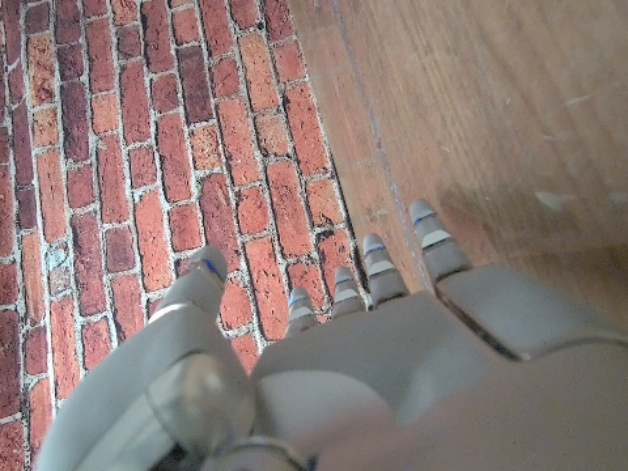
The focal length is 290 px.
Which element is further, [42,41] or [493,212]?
[42,41]

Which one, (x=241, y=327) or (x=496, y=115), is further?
(x=241, y=327)

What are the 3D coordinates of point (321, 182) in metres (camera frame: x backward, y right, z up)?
(-0.571, 0.013, 0.095)

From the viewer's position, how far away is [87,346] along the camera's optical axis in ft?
1.75

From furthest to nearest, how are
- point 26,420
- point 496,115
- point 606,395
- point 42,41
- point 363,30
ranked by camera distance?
point 42,41, point 26,420, point 363,30, point 496,115, point 606,395

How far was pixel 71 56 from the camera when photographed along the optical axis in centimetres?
65.4

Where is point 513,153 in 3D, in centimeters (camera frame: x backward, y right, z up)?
(-12.9, 8.5, 3.2)

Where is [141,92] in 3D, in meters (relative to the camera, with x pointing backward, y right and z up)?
(-0.626, -0.374, 0.285)

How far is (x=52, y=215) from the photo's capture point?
1.919 ft

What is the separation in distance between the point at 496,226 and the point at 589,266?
0.05m

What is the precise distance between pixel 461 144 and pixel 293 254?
1.343ft

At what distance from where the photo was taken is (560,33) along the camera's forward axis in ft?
0.32

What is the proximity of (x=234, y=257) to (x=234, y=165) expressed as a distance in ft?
0.56

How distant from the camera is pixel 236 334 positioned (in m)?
0.53

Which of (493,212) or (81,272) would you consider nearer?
(493,212)

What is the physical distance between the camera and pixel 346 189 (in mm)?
517

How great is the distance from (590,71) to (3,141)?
3.110ft

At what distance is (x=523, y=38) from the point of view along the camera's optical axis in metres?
0.11

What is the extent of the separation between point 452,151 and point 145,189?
1.936 ft

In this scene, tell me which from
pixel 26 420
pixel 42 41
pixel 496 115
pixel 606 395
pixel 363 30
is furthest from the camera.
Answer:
pixel 42 41

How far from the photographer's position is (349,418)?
54 millimetres

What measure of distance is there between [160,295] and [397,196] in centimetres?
47.6

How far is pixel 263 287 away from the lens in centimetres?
53.8
